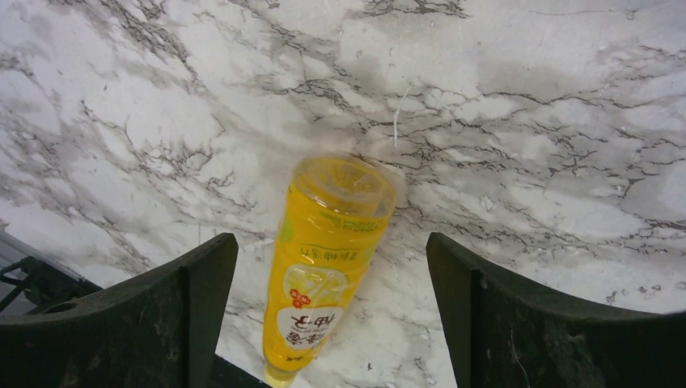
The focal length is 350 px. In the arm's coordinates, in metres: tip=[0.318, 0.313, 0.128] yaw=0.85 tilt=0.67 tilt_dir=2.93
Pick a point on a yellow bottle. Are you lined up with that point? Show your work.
Yellow bottle: at (341, 194)
Where the gripper would land if lowered straight down: (371, 197)
Gap right in the image ~ -0.015 m
Gap up in the image ~ 0.003 m
Image right, in the arm's axes = (cos(yaw), sin(yaw)) = (cos(0.85), sin(0.85)) = (0.660, 0.751)
Image up, in the arm's axes = (-sin(yaw), cos(yaw)) = (-0.751, 0.660)
Move = gap right * image right + gap up * image up = -0.015 * (0.660, 0.751) + 0.003 * (-0.751, 0.660) = (-0.012, -0.009) m
Goal = tip + move = (0.318, 0.313) + (-0.012, -0.009) = (0.306, 0.304) m
Length of the move = sqrt((-0.012)**2 + (-0.009)**2) = 0.015 m
Lined up (within 0.02 m)? 0.015 < 0.02, so yes
